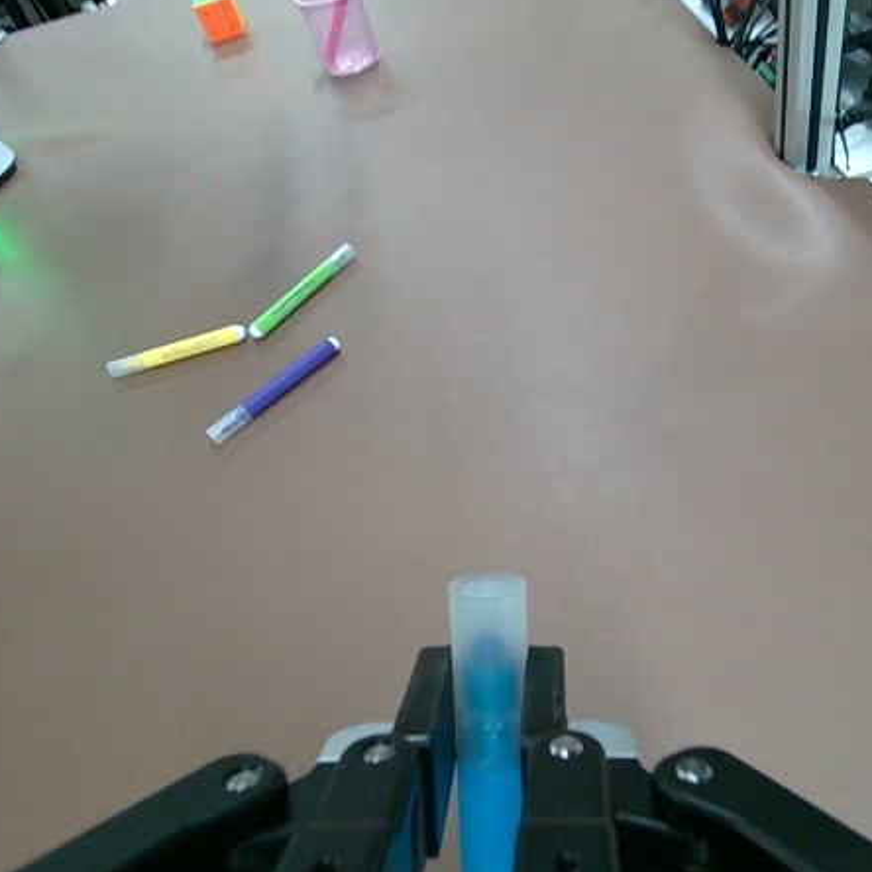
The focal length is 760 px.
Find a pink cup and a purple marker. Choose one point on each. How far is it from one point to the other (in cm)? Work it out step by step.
Pink cup: at (332, 6), depth ≈ 97.8 cm
Purple marker: at (328, 348), depth ≈ 65.6 cm
Offset across the image ≈ 47.8 cm
Depth offset = 97.8 - 65.6 = 32.2 cm
Total distance = sqrt(offset across the image^2 + depth offset^2) = sqrt(47.8^2 + 32.2^2) = 57.6 cm
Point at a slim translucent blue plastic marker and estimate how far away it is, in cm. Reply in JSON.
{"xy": [486, 603], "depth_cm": 15.0}
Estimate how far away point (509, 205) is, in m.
0.763
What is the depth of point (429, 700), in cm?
13.8
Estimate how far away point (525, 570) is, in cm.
48.9
